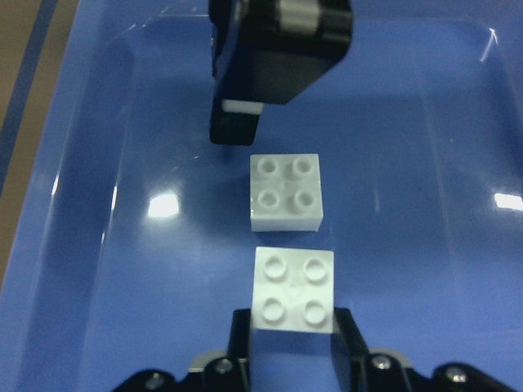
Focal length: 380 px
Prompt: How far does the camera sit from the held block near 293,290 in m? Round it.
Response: 0.15

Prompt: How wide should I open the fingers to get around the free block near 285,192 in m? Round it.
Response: 0.03

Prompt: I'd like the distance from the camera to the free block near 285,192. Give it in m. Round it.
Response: 0.17

